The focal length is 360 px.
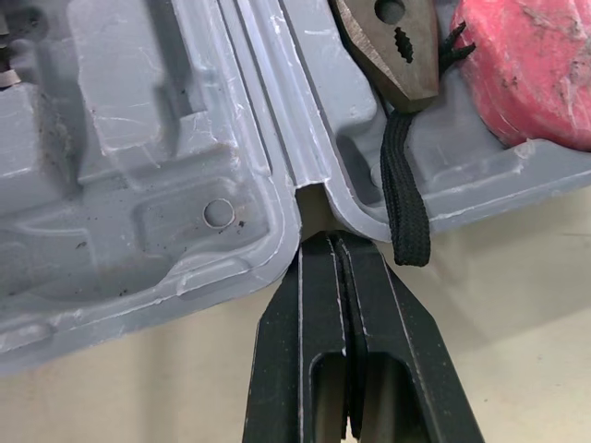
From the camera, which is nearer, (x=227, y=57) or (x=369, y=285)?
(x=369, y=285)

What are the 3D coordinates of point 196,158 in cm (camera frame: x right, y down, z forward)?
(-2.8, -1.8, 10.2)

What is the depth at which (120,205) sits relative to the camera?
0.101 m

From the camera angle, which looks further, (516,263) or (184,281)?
(516,263)

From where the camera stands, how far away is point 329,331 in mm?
61

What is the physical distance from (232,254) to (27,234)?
62mm

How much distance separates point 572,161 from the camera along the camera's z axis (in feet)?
0.280

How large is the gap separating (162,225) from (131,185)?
0.047ft

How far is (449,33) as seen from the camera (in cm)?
9.8

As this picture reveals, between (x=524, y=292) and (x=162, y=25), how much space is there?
0.439 feet

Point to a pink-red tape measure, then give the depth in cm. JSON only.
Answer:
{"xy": [536, 65], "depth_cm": 8.4}

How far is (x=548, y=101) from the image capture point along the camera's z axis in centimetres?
8.5

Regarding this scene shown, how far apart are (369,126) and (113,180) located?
0.235 feet

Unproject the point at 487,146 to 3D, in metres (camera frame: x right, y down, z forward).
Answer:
(0.055, -0.021, 0.102)

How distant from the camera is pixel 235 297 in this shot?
0.268ft

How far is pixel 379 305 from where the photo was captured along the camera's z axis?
0.213 feet

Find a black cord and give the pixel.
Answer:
(407, 195)

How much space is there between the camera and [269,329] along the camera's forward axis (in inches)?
2.50
